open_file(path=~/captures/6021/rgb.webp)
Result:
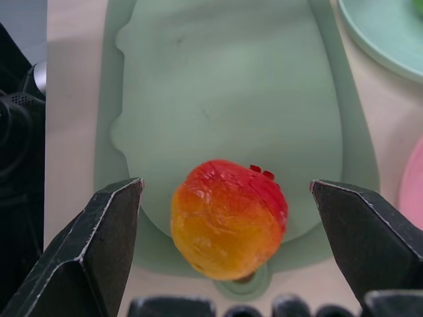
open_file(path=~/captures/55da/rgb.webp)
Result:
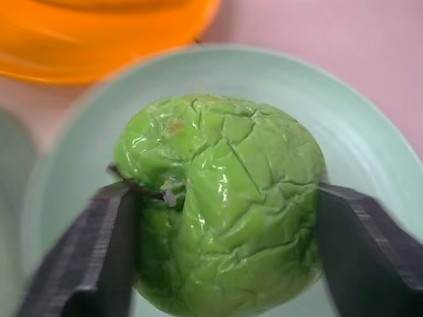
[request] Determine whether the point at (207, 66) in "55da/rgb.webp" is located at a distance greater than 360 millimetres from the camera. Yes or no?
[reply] No.
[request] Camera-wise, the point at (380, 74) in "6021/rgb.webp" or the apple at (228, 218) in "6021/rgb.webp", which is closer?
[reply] apple at (228, 218) in "6021/rgb.webp"
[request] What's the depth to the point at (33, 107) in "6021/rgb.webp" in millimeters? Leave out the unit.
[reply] 307
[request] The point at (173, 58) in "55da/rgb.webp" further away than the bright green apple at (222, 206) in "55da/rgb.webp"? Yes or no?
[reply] Yes.
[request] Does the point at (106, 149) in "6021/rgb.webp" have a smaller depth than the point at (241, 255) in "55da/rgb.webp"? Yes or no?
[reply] No.
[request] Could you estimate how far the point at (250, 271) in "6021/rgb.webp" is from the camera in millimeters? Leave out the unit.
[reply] 137
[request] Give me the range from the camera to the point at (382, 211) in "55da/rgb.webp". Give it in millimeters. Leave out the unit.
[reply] 79
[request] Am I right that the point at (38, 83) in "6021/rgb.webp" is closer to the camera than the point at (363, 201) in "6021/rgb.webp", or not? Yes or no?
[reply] No.
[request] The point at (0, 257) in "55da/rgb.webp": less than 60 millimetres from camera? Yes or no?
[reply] No.
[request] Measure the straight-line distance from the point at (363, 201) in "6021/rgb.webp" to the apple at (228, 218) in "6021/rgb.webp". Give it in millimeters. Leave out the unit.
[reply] 68
